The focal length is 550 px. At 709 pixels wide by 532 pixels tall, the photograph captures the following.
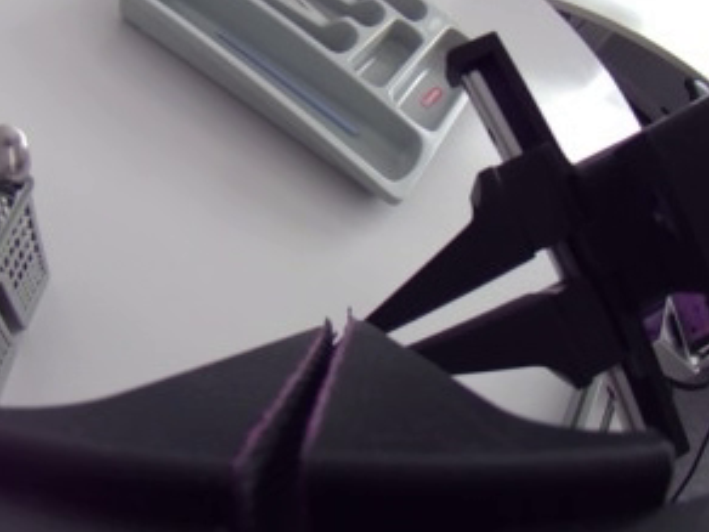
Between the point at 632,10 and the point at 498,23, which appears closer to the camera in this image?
the point at 498,23

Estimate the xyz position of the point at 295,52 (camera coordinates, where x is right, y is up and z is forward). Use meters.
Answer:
(-0.058, 0.204, 0.498)

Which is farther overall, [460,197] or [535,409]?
[460,197]

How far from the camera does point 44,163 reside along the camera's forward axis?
1.273 feet

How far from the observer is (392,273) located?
0.467m

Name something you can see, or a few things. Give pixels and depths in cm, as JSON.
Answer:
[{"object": "drawer organizer", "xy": [244, 83], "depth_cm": 44.5}]

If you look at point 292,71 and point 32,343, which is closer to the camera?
point 32,343

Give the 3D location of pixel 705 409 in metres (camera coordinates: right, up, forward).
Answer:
(1.133, -0.507, 1.500)

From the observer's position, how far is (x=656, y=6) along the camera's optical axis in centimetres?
109.0

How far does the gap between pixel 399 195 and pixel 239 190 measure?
0.443ft

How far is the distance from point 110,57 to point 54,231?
191mm

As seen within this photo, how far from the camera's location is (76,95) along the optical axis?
0.424 meters

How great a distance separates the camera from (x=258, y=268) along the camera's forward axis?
0.423m

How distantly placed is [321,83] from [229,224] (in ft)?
0.582

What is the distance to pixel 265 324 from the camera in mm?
405

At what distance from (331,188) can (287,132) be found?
66mm

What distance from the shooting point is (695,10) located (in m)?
1.236

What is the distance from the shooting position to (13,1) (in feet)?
1.439
